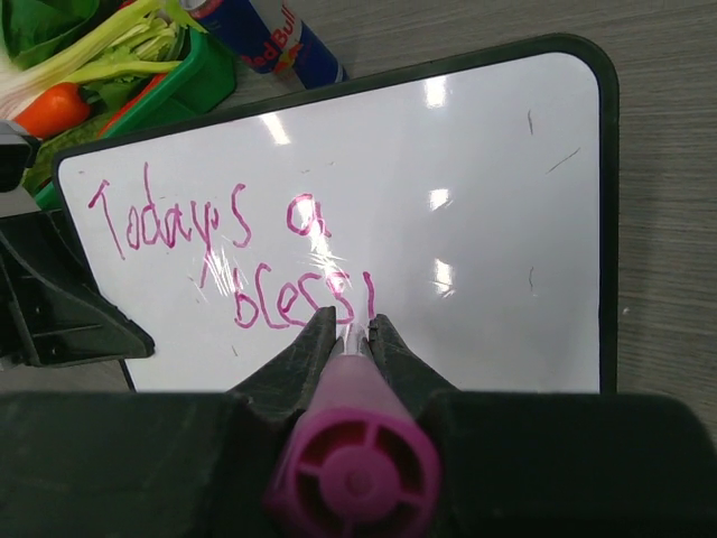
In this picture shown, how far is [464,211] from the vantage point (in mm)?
172

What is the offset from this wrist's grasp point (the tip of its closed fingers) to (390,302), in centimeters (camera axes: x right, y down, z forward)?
(1.6, -0.3, 4.8)

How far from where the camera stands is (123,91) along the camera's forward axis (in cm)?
46.0

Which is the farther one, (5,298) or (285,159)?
(5,298)

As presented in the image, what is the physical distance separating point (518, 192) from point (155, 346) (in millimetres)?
237

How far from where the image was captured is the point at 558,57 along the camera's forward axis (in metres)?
0.14

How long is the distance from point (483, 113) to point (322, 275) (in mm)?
100

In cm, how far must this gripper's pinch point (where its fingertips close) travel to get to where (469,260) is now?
5.9

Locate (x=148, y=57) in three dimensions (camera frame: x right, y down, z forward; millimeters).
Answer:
(-221, -220, 454)

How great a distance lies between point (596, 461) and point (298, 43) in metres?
0.34

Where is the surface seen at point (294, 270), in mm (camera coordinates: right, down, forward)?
(-32, 1, 214)

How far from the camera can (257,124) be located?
0.20 meters

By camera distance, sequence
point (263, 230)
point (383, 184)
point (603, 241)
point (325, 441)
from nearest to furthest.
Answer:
point (325, 441), point (603, 241), point (383, 184), point (263, 230)

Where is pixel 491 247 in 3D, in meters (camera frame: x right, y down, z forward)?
(0.051, -0.008, 0.172)

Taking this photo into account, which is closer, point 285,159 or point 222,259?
point 285,159

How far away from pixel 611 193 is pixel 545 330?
57 mm

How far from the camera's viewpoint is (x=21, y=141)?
280mm

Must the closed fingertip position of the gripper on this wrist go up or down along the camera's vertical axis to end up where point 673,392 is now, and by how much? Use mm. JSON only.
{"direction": "down", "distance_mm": 43}

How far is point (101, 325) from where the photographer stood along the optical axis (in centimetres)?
28.0

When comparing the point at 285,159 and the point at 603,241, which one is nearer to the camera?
the point at 603,241

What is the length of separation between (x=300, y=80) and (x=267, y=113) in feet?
0.54

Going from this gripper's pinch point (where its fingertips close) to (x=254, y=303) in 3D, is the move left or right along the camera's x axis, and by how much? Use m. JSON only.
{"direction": "left", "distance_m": 0.053}

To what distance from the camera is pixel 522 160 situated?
0.16 metres

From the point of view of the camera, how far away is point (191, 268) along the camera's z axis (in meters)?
0.24

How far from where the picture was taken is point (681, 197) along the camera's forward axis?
0.23 m

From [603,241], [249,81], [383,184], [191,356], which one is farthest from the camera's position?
[249,81]
